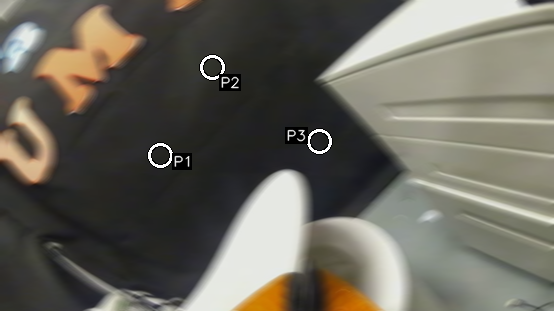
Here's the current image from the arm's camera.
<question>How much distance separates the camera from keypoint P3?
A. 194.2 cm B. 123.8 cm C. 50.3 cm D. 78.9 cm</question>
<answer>B</answer>
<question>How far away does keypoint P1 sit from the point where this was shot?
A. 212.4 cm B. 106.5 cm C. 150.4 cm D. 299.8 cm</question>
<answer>B</answer>
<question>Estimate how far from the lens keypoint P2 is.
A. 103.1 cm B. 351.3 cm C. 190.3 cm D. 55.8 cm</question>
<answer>A</answer>
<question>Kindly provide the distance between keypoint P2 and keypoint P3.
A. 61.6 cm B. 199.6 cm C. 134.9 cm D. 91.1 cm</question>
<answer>A</answer>
